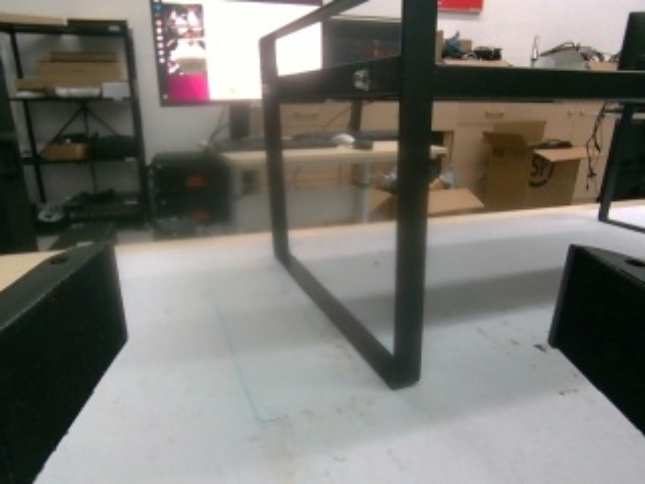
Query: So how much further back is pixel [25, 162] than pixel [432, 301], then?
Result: Roughly 7 feet
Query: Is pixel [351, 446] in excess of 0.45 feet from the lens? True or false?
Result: True
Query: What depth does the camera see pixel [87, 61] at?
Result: Roughly 8 feet
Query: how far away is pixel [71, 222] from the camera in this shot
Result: Roughly 9 feet
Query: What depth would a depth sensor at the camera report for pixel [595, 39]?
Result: Roughly 10 feet
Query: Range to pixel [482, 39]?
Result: Roughly 10 feet
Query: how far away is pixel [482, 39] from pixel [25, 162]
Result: Roughly 10 feet
